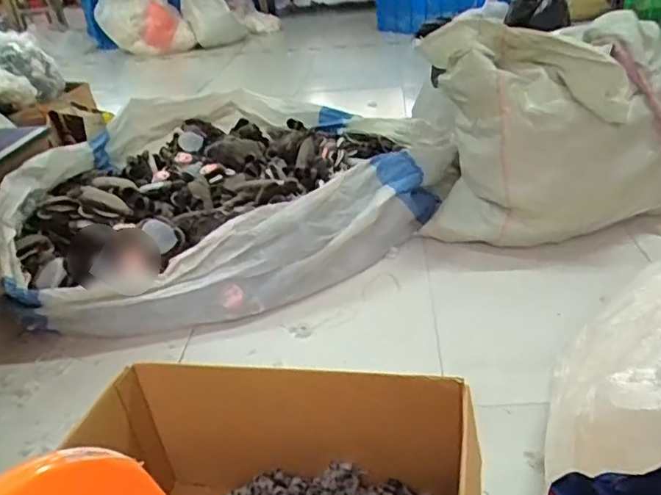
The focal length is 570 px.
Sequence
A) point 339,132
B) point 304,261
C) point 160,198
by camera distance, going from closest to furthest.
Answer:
1. point 304,261
2. point 160,198
3. point 339,132

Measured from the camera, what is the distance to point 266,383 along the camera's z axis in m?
0.88

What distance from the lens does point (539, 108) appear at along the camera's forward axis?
1.29 metres

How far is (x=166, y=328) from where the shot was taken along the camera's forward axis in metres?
1.38

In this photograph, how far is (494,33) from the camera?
4.221ft

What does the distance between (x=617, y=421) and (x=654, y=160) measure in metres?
1.13

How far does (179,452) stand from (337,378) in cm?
35.4

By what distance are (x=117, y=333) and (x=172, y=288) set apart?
174 millimetres

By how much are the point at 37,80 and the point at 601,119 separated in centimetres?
185.0

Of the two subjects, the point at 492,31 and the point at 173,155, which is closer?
the point at 492,31

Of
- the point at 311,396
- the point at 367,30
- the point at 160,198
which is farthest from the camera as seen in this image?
the point at 367,30

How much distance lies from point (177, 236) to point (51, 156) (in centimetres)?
56.9

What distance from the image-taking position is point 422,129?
1.78 m

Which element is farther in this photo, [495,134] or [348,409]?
[495,134]

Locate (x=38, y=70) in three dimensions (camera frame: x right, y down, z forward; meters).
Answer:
(-1.009, -0.613, 2.066)

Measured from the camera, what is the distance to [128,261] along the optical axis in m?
1.38

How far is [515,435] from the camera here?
3.456ft

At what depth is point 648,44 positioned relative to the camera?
1665 mm

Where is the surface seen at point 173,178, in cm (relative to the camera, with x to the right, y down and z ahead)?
(-46.6, -20.5, 175.3)

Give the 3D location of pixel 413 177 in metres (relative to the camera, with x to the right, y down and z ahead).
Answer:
(0.227, -0.191, 1.551)

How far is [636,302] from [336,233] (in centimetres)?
74.2

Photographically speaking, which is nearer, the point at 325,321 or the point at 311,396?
the point at 311,396

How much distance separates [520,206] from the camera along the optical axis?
1460 mm
